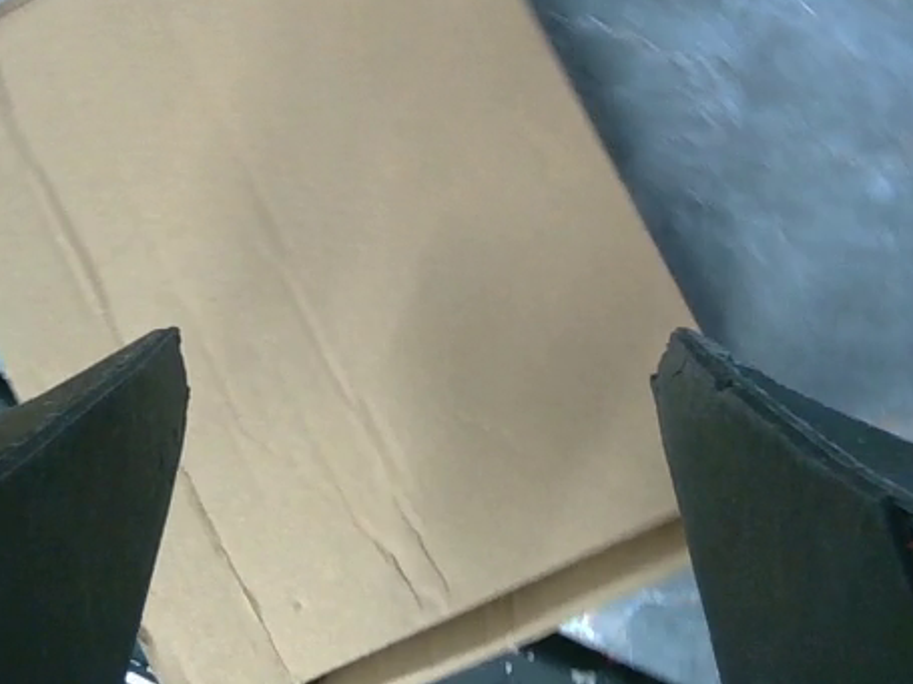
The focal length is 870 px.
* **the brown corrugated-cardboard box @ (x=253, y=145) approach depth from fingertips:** 7.8 cm
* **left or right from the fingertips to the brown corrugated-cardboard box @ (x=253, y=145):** left
